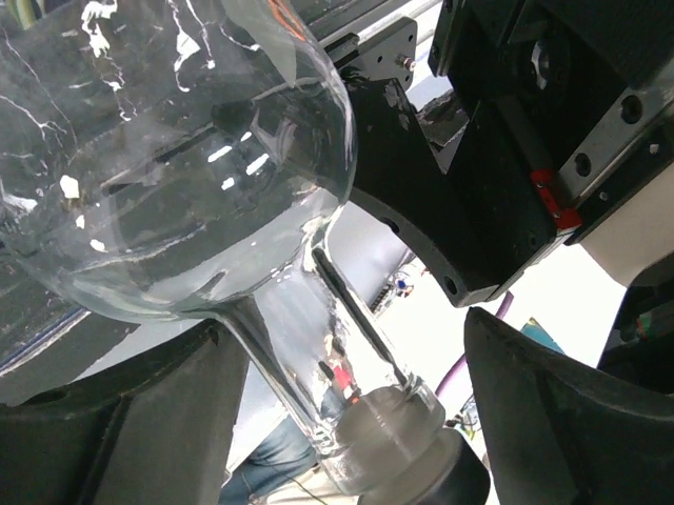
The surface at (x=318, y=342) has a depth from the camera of 4.9 inches.
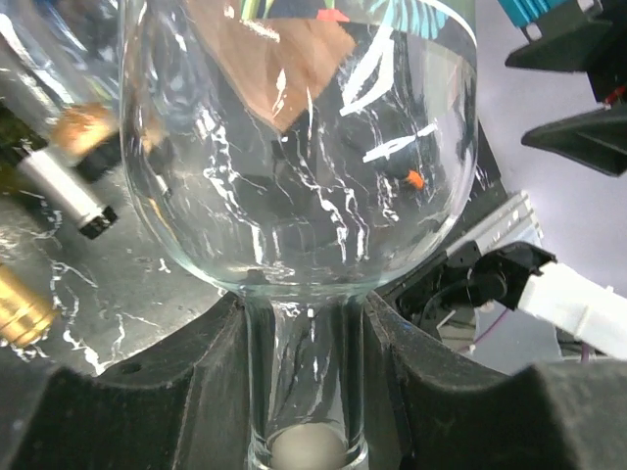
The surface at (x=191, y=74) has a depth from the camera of 3.3 inches.
